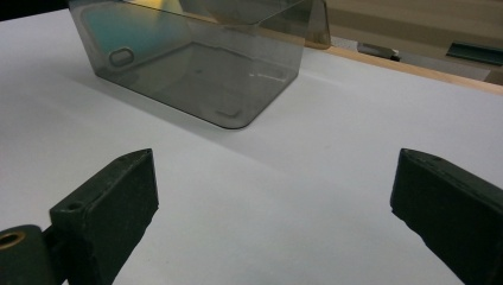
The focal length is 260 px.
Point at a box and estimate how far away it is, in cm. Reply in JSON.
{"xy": [196, 65], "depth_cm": 22.3}
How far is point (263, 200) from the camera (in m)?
0.190
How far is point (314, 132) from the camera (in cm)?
25.5
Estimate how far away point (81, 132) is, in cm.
23.8
